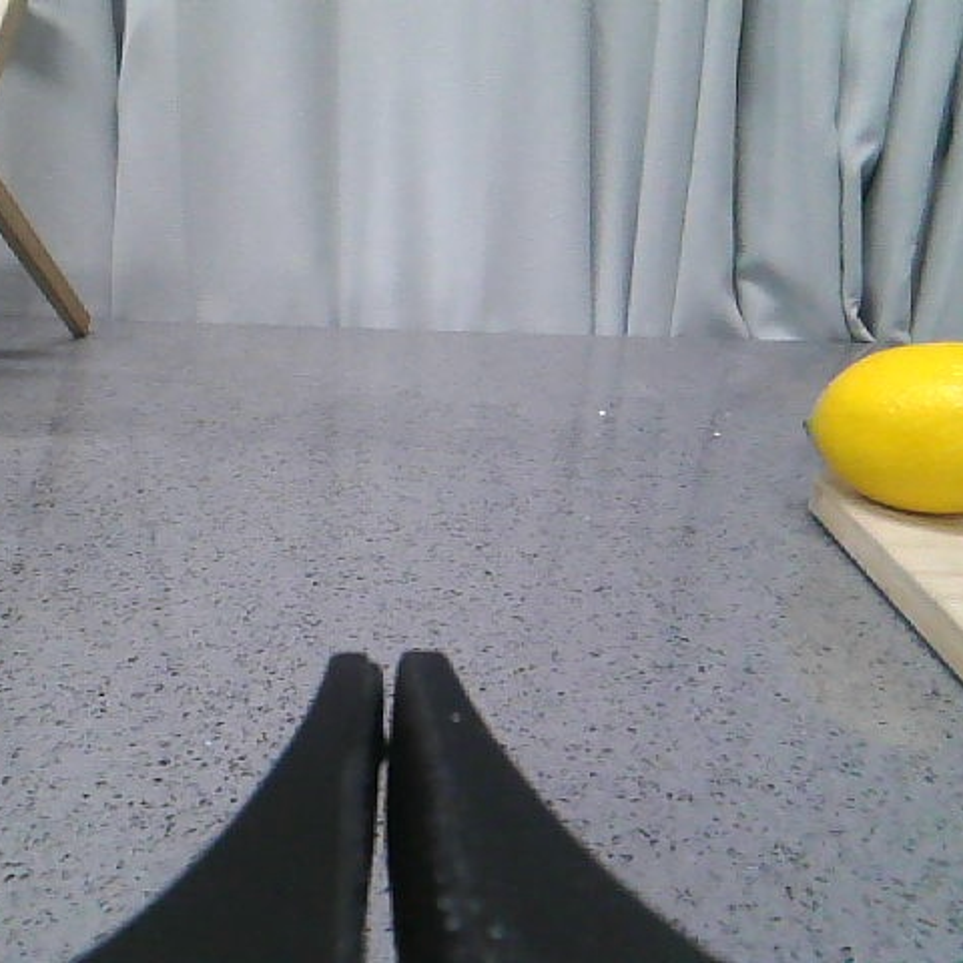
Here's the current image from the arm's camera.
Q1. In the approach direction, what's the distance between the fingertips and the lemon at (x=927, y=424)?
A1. For the fingertips to be even with the lemon at (x=927, y=424), the arm must advance 24.4 cm.

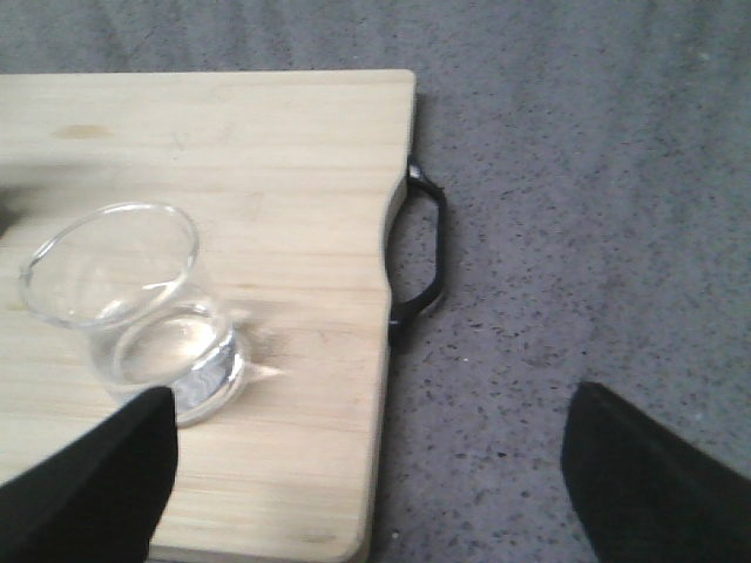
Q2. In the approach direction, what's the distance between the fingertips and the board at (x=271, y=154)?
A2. For the fingertips to be even with the board at (x=271, y=154), the arm must advance 20.3 cm.

